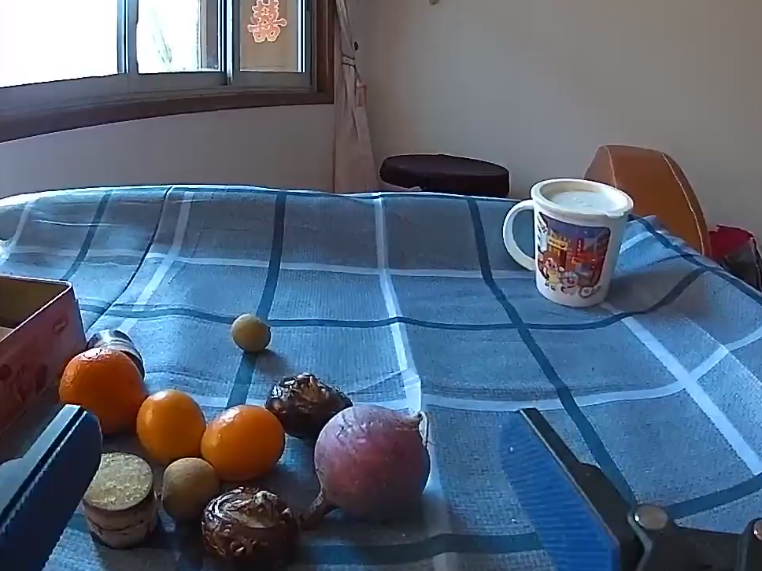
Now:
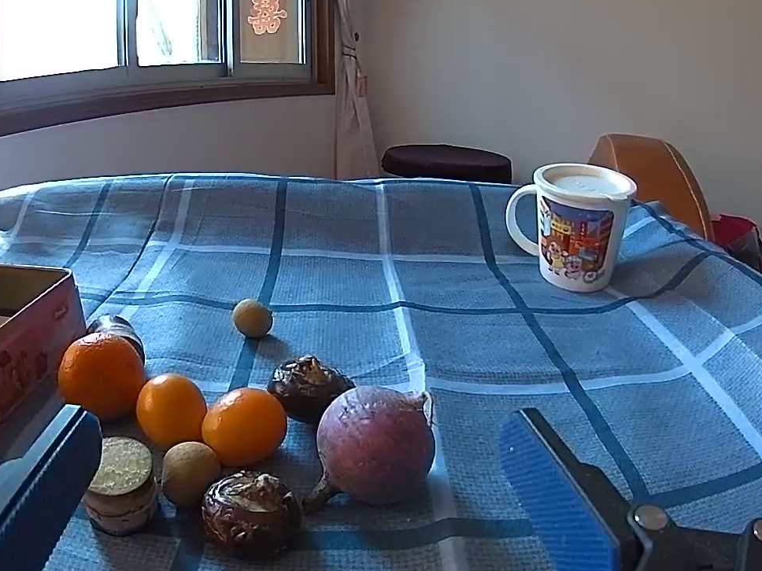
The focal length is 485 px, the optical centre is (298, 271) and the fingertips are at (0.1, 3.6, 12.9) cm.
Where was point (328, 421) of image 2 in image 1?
[325, 439]
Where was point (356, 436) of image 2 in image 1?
[353, 454]
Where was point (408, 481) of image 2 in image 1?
[404, 498]
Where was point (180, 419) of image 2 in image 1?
[180, 435]
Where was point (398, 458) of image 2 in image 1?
[394, 476]
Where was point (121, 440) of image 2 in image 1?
[122, 456]
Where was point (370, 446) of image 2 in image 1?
[366, 464]
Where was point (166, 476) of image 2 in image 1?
[166, 491]
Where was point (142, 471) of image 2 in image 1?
[143, 487]
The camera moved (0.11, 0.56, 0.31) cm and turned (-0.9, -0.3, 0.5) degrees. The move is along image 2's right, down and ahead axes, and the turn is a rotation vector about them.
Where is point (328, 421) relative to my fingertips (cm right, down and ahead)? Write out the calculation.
Same point in image 1: (325, 439)
Lens distortion: small
Corrected for the turn = (325, 439) rotated by (0.9, 0.3, -0.5) degrees = (329, 430)
Parallax in y = 430 - 421 = 9 px, too small to triangulate
Depth ≈ 19.1 cm
Right of the camera ≈ 1.2 cm
Down from the camera ≈ 6.1 cm
From the fingertips = (right, down, depth) - fingertips = (1.2, 6.1, 19.1) - (0.1, 3.6, 12.9) = (1.1, 2.5, 6.2) cm
Between the fingers? no
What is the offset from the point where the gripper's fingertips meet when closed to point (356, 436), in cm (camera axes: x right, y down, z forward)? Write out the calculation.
Same point in image 1: (353, 454)
Lens distortion: small
Corrected for the turn = (353, 454) rotated by (0.9, 0.3, -0.5) degrees = (357, 445)
Parallax in y = 445 - 436 = 9 px, too small to triangulate
Depth ≈ 17.8 cm
Right of the camera ≈ 2.3 cm
Down from the camera ≈ 6.3 cm
From the fingertips = (right, down, depth) - fingertips = (2.3, 6.3, 17.8) - (0.1, 3.6, 12.9) = (2.2, 2.7, 4.9) cm
Between the fingers? no
